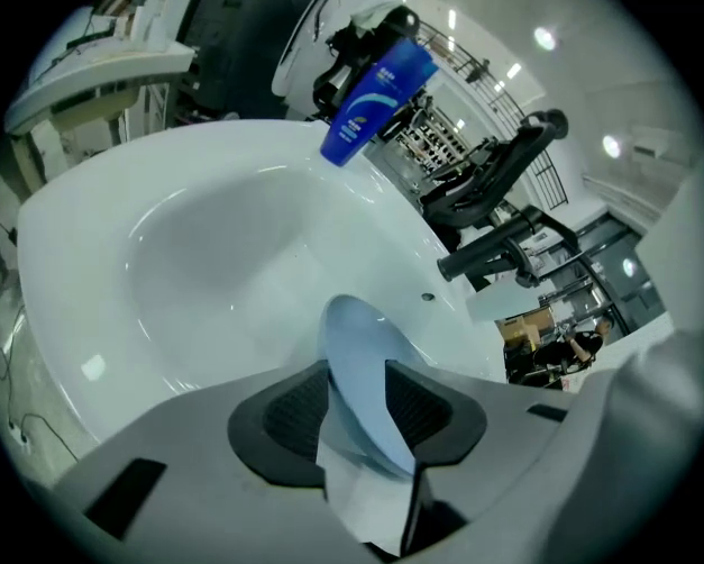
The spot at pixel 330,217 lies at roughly 16.4 cm from the camera.
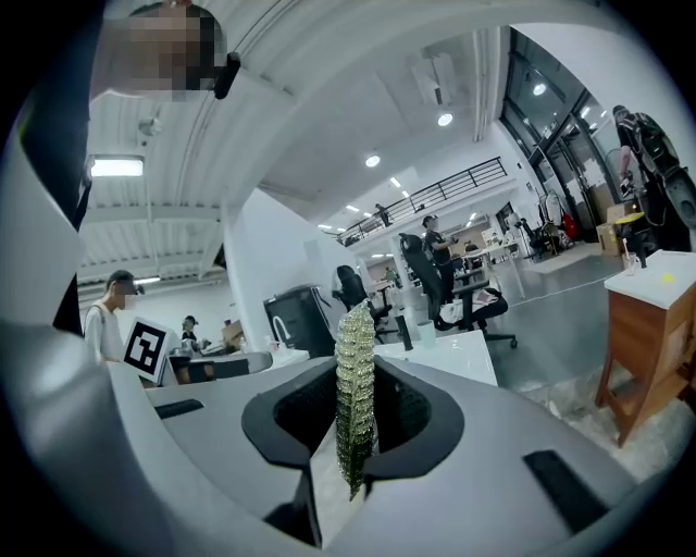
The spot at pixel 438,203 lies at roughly 541.0 cm from the camera.
